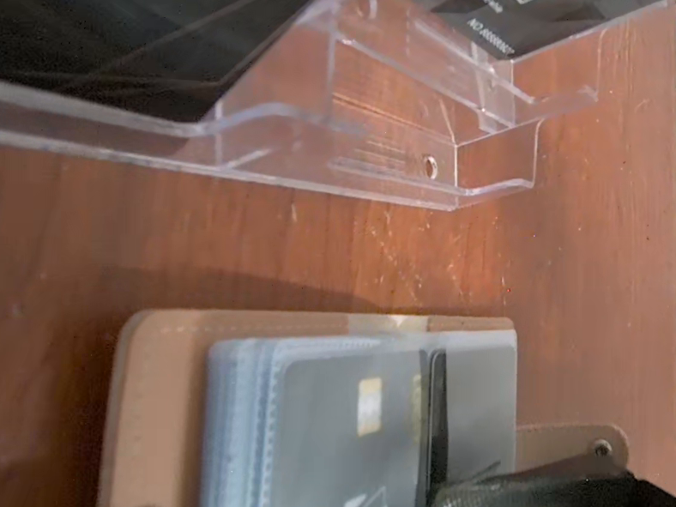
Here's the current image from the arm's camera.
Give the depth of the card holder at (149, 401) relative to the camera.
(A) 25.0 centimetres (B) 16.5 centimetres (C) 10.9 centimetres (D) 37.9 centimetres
C
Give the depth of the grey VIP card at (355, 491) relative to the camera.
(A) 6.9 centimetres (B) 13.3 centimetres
B
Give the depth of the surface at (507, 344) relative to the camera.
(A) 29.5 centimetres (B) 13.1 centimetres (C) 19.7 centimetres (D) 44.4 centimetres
C
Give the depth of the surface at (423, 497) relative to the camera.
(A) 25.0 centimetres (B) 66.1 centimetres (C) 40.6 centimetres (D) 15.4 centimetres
D
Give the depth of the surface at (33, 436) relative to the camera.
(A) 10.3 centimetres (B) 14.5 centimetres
A
